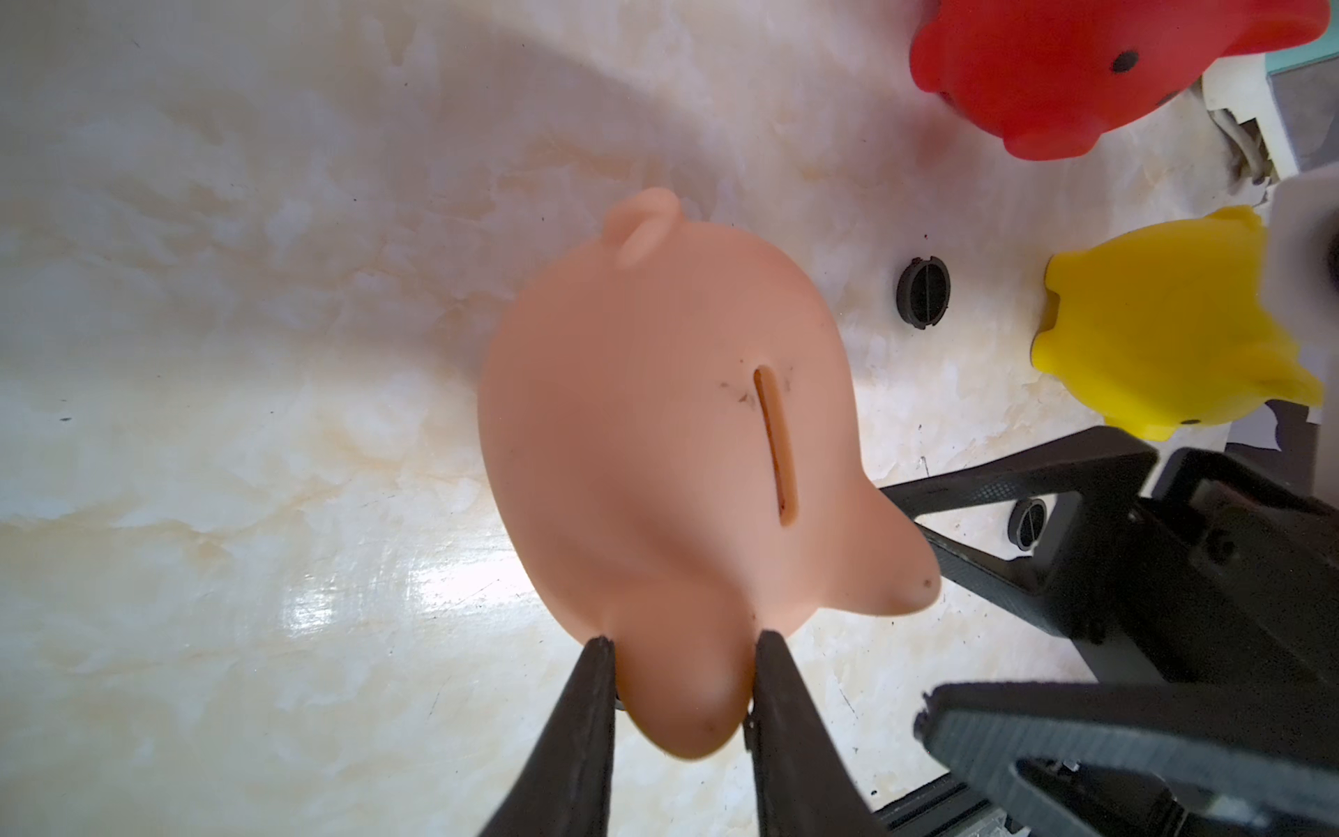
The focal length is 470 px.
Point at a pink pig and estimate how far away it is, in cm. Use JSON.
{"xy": [667, 464], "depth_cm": 8.8}
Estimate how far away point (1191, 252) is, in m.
0.248
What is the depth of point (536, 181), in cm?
15.9
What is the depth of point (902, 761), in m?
0.325
